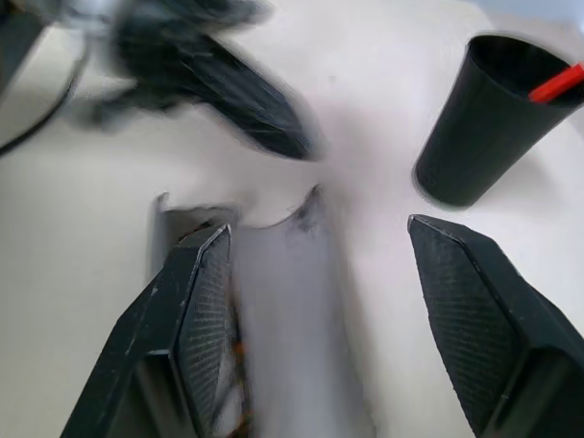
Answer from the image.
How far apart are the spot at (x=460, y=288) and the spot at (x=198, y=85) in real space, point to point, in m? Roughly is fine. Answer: Best guess: 0.14m.
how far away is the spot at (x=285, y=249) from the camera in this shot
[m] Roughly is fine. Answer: It's roughly 0.26m from the lens.
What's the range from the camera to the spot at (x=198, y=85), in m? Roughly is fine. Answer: The spot at (x=198, y=85) sits about 0.17m away.
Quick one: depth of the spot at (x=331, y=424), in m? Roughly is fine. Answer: 0.20m, roughly.
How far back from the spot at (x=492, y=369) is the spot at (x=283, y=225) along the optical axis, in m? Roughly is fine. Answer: Roughly 0.20m farther from the camera.
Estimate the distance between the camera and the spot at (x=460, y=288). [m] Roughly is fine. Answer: 0.08m, roughly.
